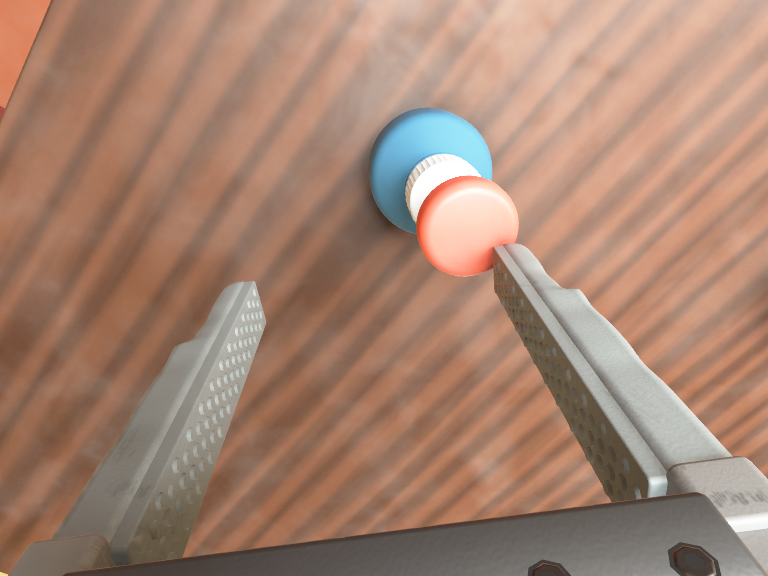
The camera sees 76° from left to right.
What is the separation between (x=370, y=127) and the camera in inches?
9.64

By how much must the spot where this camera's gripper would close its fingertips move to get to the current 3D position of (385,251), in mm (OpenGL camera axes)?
(3, 19, -106)

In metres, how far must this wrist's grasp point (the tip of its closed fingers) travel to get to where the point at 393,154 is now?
0.080

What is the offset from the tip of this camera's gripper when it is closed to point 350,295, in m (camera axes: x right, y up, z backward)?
(-0.017, -0.005, -0.116)

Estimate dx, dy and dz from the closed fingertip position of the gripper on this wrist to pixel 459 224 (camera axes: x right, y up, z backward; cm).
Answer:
(2.7, 2.0, 0.9)

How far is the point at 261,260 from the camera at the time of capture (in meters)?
0.271

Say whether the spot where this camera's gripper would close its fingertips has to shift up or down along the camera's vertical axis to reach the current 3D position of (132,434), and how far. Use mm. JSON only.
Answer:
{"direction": "down", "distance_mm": 31}

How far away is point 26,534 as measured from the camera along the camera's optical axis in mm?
348

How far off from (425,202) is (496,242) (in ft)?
0.089

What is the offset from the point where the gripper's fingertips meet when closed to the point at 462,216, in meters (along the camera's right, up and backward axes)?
(0.028, 0.022, 0.010)

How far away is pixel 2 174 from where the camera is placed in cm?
24.3

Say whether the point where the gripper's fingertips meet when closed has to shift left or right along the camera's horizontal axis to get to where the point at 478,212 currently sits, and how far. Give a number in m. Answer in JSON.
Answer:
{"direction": "right", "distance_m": 0.033}

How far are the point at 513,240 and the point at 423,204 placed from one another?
33mm

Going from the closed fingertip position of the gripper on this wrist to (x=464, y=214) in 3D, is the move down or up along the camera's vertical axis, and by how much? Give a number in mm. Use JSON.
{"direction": "up", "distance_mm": 23}

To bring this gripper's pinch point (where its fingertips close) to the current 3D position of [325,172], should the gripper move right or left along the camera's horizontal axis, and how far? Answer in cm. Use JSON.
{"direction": "left", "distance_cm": 2.8}

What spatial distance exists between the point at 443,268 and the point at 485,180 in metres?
0.032

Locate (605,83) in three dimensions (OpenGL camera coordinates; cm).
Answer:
(11.0, 10.2, -24.3)

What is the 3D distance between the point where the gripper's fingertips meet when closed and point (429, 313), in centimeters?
12.9

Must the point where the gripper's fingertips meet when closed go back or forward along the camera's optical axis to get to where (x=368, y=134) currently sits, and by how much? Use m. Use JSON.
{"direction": "forward", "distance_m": 0.078}

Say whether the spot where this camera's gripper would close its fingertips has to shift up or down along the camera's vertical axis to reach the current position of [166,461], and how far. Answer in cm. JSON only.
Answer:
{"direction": "down", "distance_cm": 3.4}
